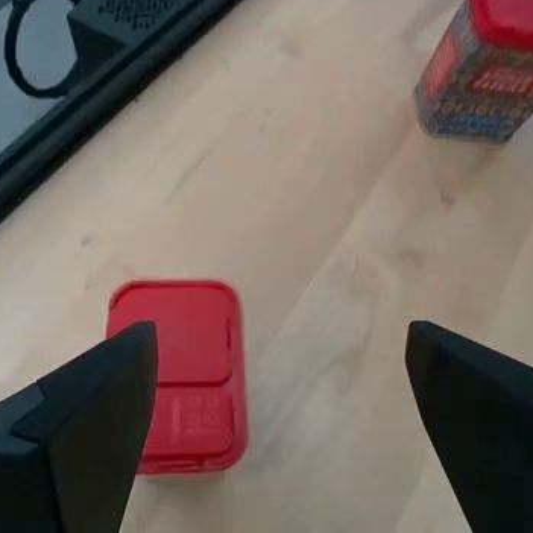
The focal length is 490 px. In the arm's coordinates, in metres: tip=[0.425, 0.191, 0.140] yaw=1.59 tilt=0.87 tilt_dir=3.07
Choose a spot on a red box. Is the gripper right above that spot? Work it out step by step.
Red box: at (196, 435)
Spot straight below the gripper: (249, 413)
Offset right in the image: about -0.017 m
Offset up in the image: about -0.008 m
Image right, in the arm's axes = (cos(yaw), sin(yaw)) = (cos(1.59), sin(1.59)) = (-0.019, 1.000)
Image up, in the arm's axes = (-sin(yaw), cos(yaw)) = (-1.000, -0.019)
Move = offset right * image right + offset up * image up = -0.017 * (-0.019, 1.000) + (-0.008) * (-1.000, -0.019) = (0.008, -0.017) m
New position = tip + move = (0.425, 0.191) + (0.008, -0.017) = (0.433, 0.174) m
Distance to move = sqrt(0.008^2 + (-0.017)^2) = 0.019 m
Lined up (within 0.02 m)? 0.019 < 0.02, so yes
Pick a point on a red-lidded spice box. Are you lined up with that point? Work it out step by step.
Red-lidded spice box: at (517, 38)
Spot straight below the gripper: (249, 413)
Offset right in the image: about 0.143 m
Offset up in the image: about 0.191 m
Image right, in the arm's axes = (cos(yaw), sin(yaw)) = (cos(1.59), sin(1.59)) = (-0.019, 1.000)
Image up, in the arm's axes = (-sin(yaw), cos(yaw)) = (-1.000, -0.019)
Move = offset right * image right + offset up * image up = 0.143 * (-0.019, 1.000) + 0.191 * (-1.000, -0.019) = (-0.194, 0.139) m
New position = tip + move = (0.425, 0.191) + (-0.194, 0.139) = (0.231, 0.330) m
Distance to move = sqrt((-0.194)^2 + 0.139^2) = 0.239 m
Lined up (within 0.02 m)? 0.239 >= 0.02, so no
